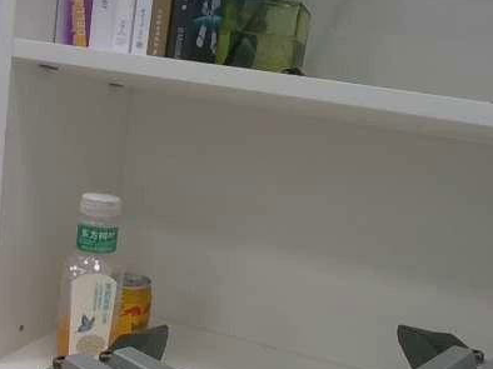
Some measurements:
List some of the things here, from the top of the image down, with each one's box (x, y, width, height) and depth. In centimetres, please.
- clear plastic bottle: [58, 193, 63, 162]; 49.6 cm
- white round lid: [80, 193, 41, 26]; 49.8 cm
- orange can: [110, 273, 41, 71]; 59.0 cm

